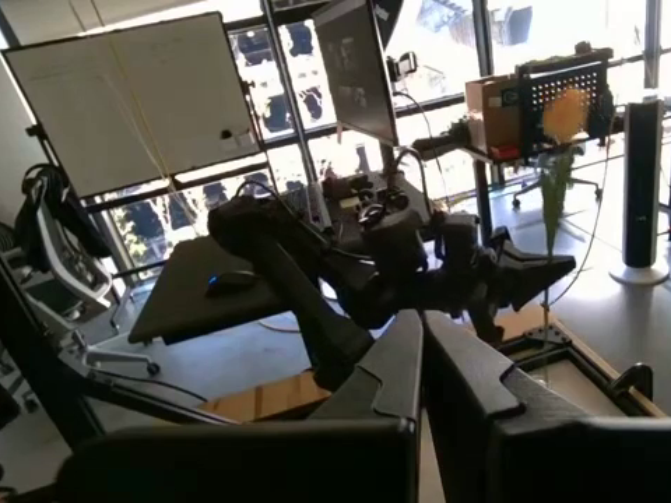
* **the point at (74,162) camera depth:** 298 centimetres.
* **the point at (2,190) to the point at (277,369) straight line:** 225 centimetres.
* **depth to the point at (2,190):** 314 centimetres.
